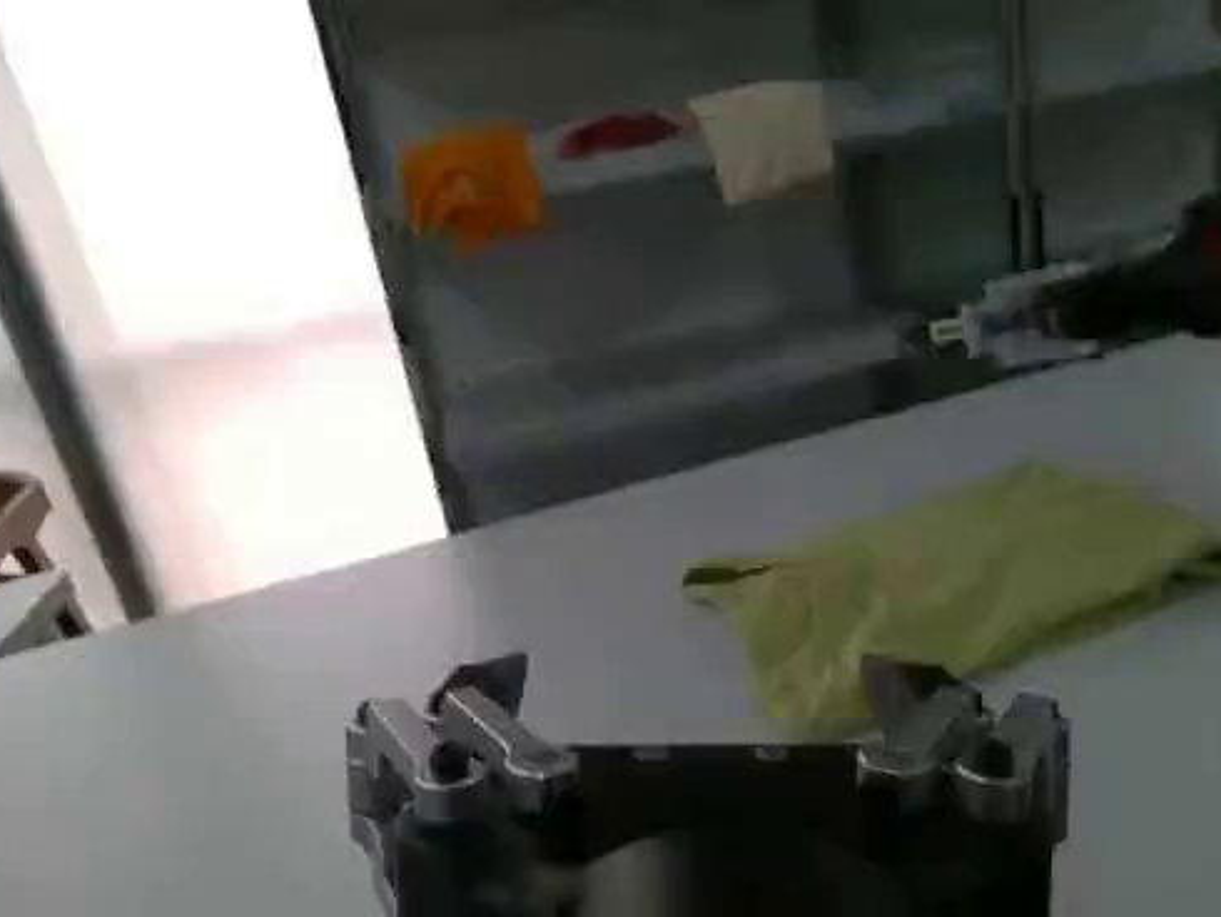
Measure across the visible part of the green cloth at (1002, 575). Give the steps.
Physical span: about 26.7 cm
Edge pixels: (750, 653), (1193, 516)
Span in pixels = sqrt((1193 - 750)^2 + (653 - 516)^2) = 464 px
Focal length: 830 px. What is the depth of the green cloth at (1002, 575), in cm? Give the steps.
Depth = focal length * physical span / span in pixels = 830 * 26.7 / 464 = 47.8 cm
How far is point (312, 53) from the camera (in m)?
1.51
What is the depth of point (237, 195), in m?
1.56
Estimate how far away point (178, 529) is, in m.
1.71
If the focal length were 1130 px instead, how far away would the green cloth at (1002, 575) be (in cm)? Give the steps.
Depth = focal length * physical span / span in pixels = 1130 * 26.7 / 464 = 65.0 cm
